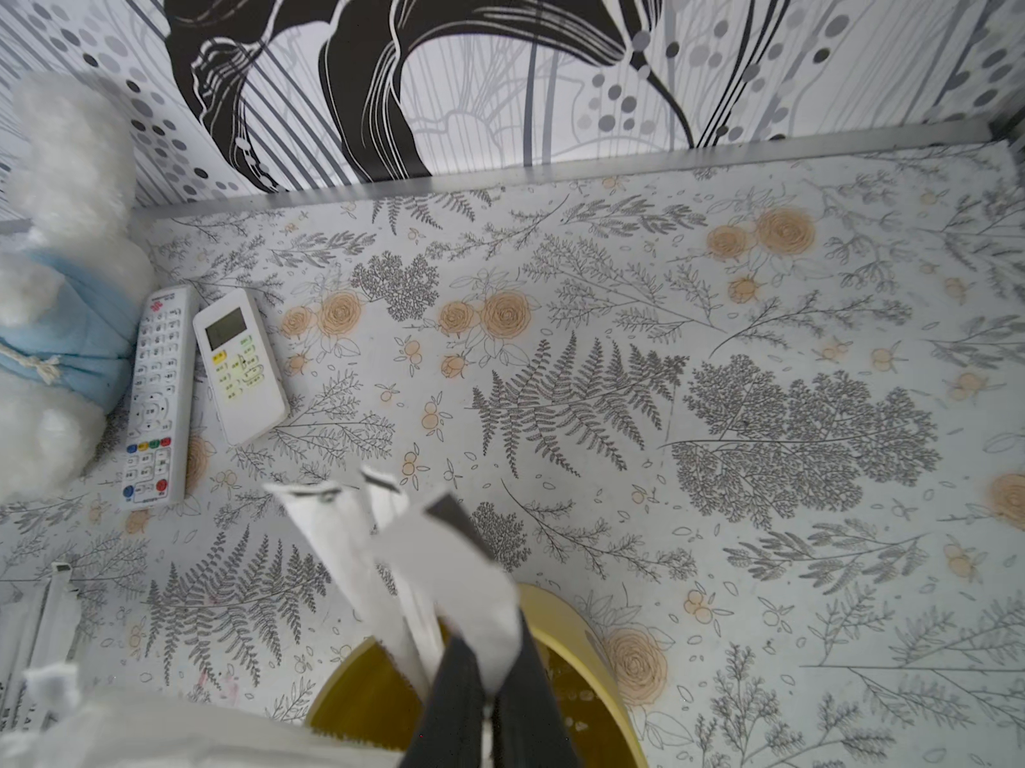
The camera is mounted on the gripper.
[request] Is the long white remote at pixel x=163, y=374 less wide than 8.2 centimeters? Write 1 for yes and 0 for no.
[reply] 1
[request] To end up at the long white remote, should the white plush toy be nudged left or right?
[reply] Right
